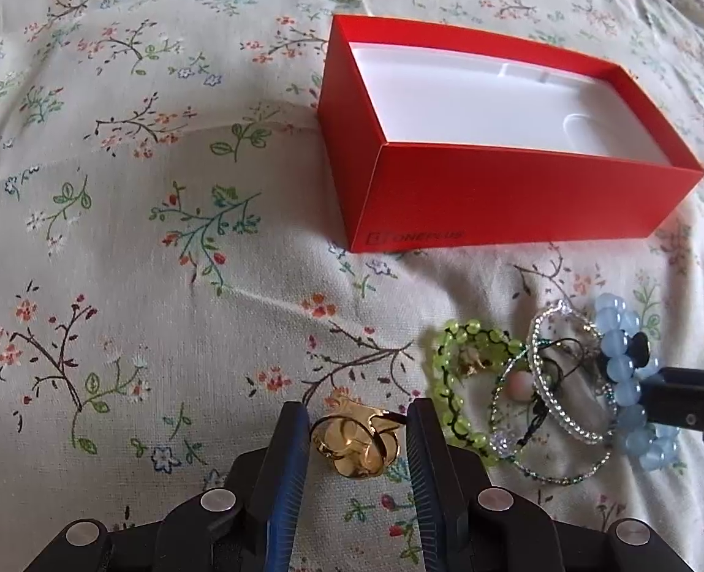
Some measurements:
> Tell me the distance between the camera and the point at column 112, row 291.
approx. 15.5 centimeters
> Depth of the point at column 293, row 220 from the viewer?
approx. 17.8 centimeters
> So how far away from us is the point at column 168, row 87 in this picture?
approx. 21.4 centimeters
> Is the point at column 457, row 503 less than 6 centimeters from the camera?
nope
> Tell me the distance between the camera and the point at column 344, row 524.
approx. 12.7 centimeters
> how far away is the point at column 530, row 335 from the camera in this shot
approx. 17.3 centimeters
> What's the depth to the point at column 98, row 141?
approx. 18.9 centimeters
